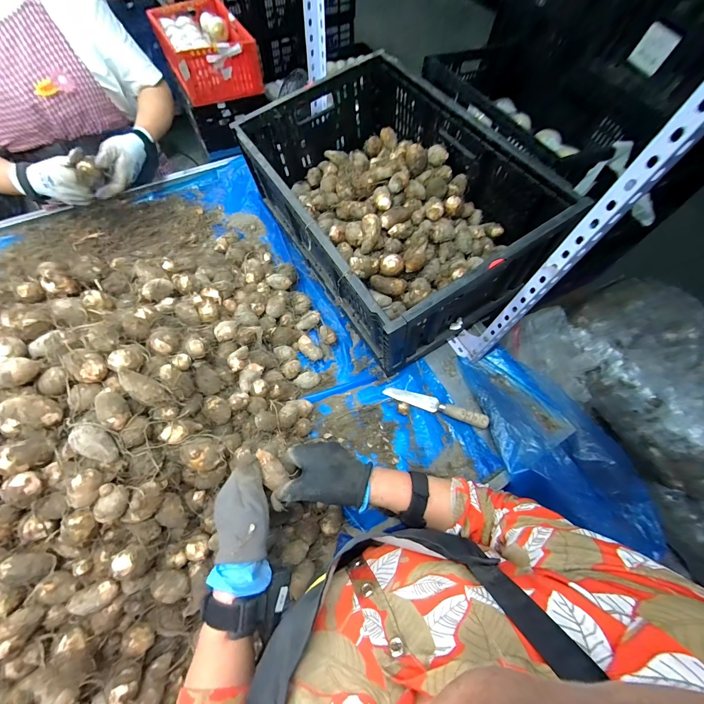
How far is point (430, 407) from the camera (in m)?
0.591
